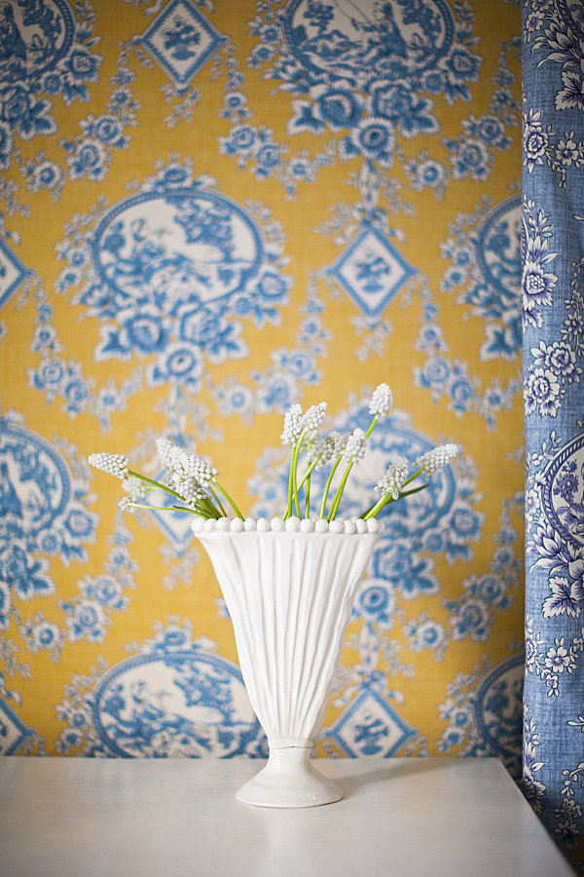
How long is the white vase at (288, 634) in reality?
~19.2 centimetres
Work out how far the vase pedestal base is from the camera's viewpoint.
~78.5 centimetres
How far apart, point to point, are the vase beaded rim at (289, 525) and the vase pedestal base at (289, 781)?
~17.2 centimetres
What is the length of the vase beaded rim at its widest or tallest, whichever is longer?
~12.7 centimetres
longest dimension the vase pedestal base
~6.6 centimetres
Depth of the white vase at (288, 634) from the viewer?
~78.3 centimetres
